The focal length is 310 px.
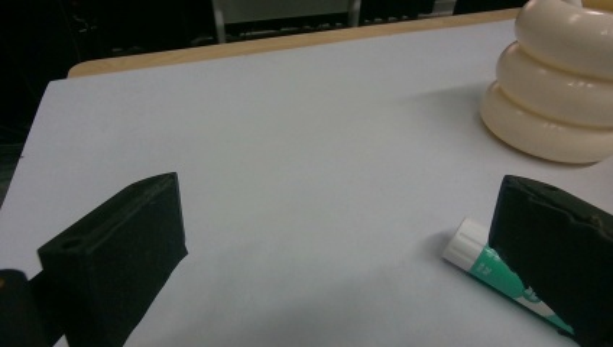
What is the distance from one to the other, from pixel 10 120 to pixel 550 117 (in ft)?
5.100

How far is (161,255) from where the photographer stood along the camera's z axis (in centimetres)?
7.8

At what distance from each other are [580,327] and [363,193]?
145 millimetres

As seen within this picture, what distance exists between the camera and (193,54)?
415 millimetres

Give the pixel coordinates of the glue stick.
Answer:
[498,269]

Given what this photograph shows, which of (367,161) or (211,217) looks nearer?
(211,217)

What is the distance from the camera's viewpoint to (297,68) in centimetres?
34.3

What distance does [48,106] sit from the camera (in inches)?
10.95

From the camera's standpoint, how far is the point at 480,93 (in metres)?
0.311

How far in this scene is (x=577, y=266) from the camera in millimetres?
64

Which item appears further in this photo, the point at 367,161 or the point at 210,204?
the point at 367,161

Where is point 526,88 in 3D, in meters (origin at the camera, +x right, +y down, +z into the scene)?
(0.154, -0.059, 0.218)

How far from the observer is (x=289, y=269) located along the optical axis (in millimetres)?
166

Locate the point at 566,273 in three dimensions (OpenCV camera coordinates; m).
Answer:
(0.056, 0.022, 0.067)

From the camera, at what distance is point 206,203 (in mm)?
199

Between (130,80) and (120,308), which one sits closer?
(120,308)

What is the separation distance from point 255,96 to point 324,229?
16.5 cm

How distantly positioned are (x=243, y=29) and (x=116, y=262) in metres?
1.833
